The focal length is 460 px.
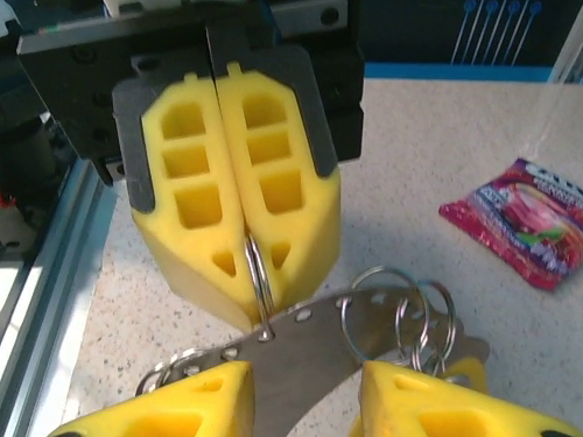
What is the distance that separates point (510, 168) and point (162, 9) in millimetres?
458

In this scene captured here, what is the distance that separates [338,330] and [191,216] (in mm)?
45

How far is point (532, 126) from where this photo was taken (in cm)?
60.9

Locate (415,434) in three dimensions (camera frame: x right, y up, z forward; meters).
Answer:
(0.017, -0.030, 0.063)

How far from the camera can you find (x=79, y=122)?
5.55 inches

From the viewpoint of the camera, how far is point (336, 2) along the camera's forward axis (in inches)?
5.60

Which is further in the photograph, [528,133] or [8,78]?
[528,133]

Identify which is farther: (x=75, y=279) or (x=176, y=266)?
(x=75, y=279)

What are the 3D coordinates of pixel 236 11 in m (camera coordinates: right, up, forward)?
(-0.016, 0.060, 0.132)

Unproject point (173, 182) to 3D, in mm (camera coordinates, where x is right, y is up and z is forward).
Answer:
(-28, 9, 110)

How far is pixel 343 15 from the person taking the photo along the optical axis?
14.6cm

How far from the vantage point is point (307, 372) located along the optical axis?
10.8 cm

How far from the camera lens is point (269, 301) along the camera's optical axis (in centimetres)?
10.2

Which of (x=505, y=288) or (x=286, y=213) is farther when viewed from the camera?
(x=505, y=288)

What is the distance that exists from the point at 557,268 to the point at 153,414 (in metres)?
0.413

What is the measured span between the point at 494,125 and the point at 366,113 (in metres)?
0.174

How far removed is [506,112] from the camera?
2.071 ft

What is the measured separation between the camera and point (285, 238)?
106 millimetres

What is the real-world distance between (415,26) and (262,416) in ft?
2.358

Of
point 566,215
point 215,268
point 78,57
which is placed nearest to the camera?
point 215,268

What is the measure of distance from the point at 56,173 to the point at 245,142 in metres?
0.391

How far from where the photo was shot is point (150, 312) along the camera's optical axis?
35.8 cm

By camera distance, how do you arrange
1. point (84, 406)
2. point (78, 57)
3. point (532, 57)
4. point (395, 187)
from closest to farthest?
point (78, 57) → point (84, 406) → point (395, 187) → point (532, 57)
